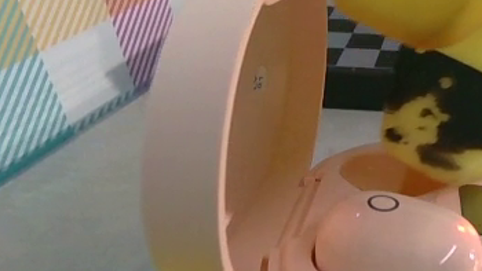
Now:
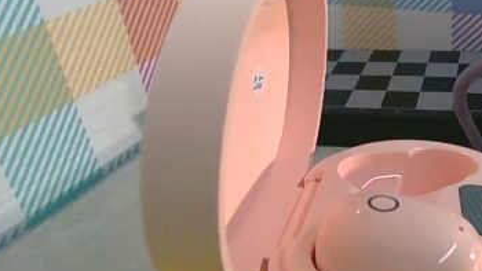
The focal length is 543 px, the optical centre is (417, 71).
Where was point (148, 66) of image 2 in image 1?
[122, 18]
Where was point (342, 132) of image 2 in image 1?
[336, 95]
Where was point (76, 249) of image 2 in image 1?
[41, 213]
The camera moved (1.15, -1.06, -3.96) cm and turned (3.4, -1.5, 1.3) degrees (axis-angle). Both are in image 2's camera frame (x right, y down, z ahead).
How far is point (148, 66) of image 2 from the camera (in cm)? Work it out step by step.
Same point in image 1: (122, 18)
Lens distortion: small
With the camera's turn undone = (122, 18) rotated by (-3.4, 1.5, -1.3) degrees = (140, 57)
Parallax in y = 57 - 66 = -9 px, too small to triangulate
Estimated depth ≈ 65.1 cm
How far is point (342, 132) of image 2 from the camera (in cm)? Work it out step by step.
Same point in image 1: (336, 95)
Lens distortion: small
With the camera's turn undone = (336, 95) rotated by (-3.4, 1.5, -1.3) degrees = (351, 129)
Parallax in x = 351 - 342 = 9 px, too small to triangulate
Estimated depth ≈ 60.2 cm
